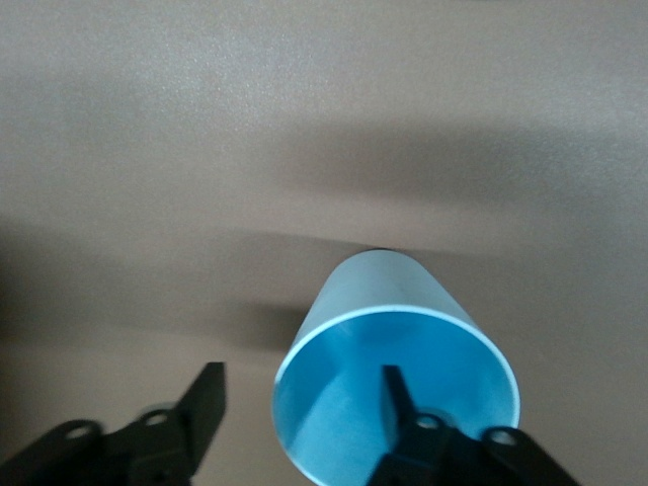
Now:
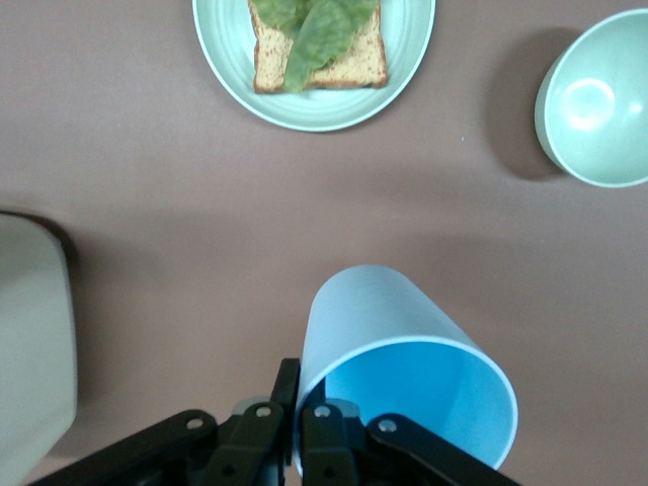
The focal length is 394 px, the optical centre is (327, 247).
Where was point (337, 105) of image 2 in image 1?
out of view
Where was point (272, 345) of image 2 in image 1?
hidden
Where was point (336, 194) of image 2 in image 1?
[489, 146]
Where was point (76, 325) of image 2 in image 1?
out of view
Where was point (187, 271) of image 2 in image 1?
[176, 295]
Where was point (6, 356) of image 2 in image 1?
out of view
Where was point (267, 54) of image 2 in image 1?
out of view
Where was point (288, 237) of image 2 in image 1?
[376, 235]
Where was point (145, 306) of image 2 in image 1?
[103, 352]
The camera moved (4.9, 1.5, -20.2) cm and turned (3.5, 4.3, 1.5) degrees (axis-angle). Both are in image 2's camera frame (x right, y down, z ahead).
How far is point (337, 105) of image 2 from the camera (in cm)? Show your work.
Match in image 1: out of view, so can't triangulate
Depth by eye ≈ 35.4 cm
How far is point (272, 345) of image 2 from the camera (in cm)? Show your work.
Match in image 1: hidden, so can't triangulate
Depth by eye ≈ 42.4 cm
